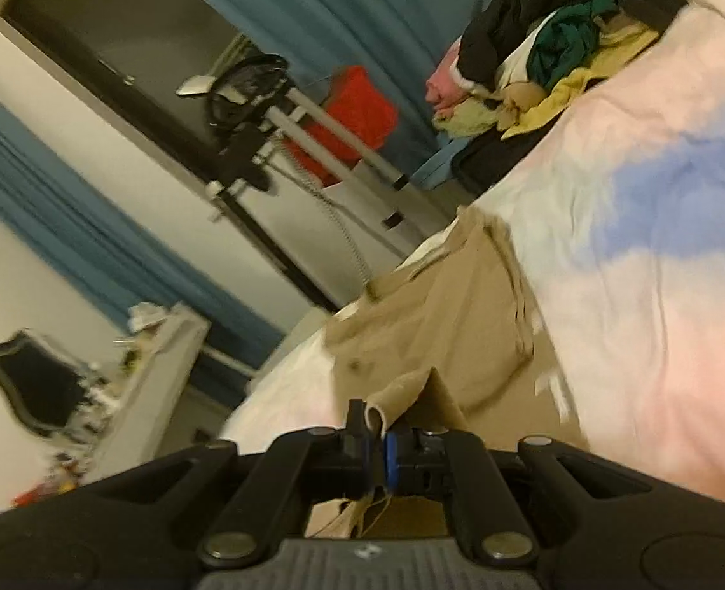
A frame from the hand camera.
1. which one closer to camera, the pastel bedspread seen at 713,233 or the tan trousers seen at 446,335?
From the camera's viewpoint, the closer of the pastel bedspread seen at 713,233 and the tan trousers seen at 446,335 is the pastel bedspread.
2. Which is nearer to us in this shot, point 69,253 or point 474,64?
Between point 69,253 and point 474,64, the one closer to the camera is point 474,64.
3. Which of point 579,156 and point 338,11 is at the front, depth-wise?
Between point 579,156 and point 338,11, the lens is nearest to point 579,156.
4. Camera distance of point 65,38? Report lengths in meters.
From the viewpoint of this photo, point 65,38 is 1.44 meters away.
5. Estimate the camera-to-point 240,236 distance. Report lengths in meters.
Point 240,236 sits 1.84 meters from the camera.
